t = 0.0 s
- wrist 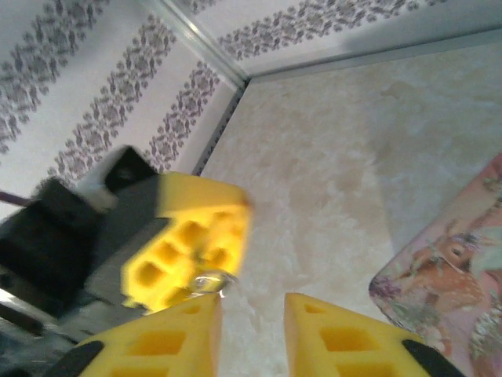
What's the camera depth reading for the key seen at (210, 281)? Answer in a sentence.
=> The key seen at (210, 281) sits about 13.7 centimeters away.
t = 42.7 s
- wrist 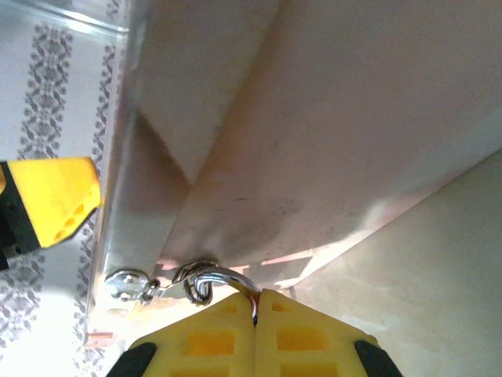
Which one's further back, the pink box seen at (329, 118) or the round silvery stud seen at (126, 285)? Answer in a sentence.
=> The round silvery stud lies farther out.
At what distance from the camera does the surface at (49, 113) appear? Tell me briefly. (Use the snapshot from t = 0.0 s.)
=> 54.0 centimeters from the camera.
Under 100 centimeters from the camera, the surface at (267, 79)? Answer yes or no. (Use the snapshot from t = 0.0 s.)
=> yes
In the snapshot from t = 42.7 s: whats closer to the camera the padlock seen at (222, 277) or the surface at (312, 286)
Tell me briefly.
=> The padlock seen at (222, 277), I think.
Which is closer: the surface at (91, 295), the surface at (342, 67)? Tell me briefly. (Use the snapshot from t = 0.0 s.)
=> Looks like the surface at (91, 295).
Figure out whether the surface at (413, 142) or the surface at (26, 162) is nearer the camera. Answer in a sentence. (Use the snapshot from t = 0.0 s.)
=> I'd say the surface at (413, 142).
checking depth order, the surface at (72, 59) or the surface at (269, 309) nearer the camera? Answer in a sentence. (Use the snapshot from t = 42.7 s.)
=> Pretty sure it's the surface at (269, 309).
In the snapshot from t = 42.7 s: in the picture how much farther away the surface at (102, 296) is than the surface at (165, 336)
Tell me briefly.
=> Something like 3.0 centimeters.
